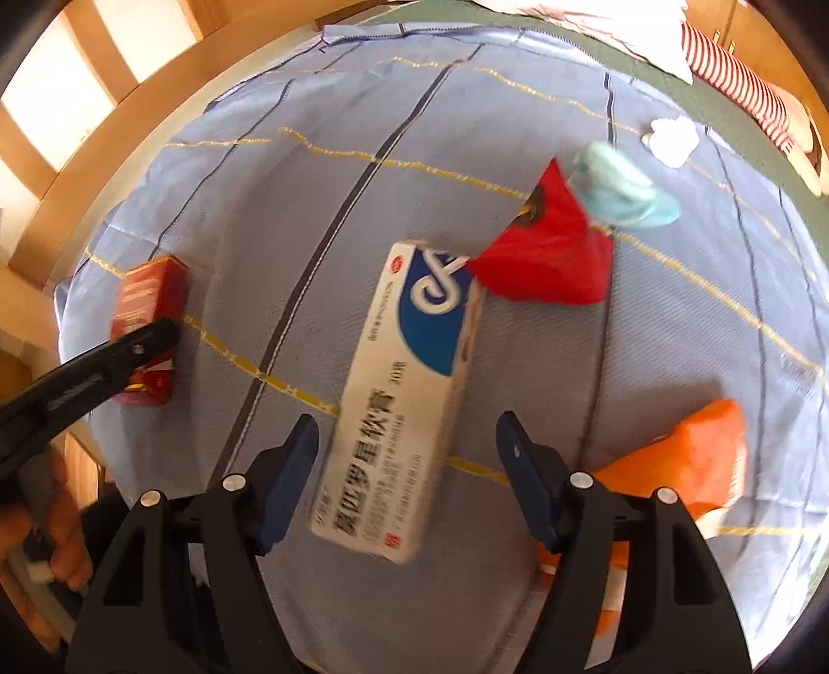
the white medicine box at pixel (409,393) real width (centimeters):
5.0
the white medicine box at pixel (409,393) depth (centimeters):
13.2
